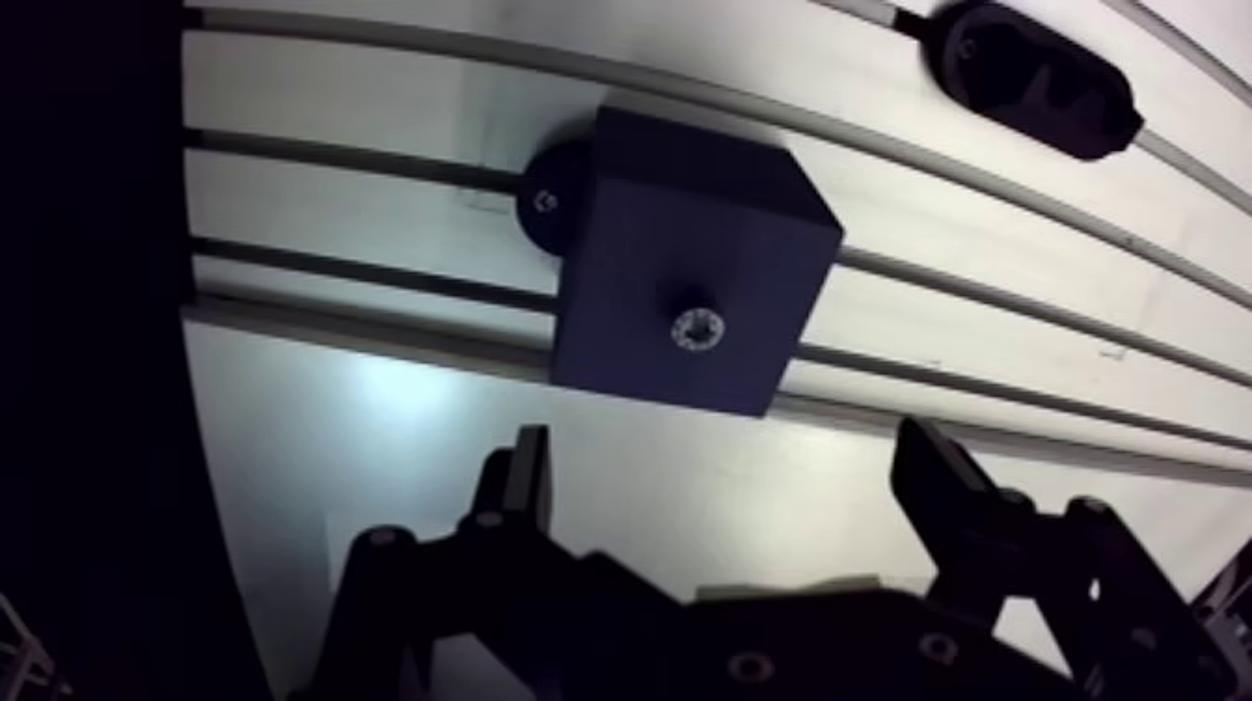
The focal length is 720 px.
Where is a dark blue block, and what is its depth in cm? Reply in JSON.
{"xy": [690, 261], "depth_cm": 20.6}
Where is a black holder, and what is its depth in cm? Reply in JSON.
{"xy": [1036, 77], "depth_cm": 19.7}
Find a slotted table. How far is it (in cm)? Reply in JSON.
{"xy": [373, 204], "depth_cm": 26.7}
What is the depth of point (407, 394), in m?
0.308
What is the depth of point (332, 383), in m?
0.302
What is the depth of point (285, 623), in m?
0.419
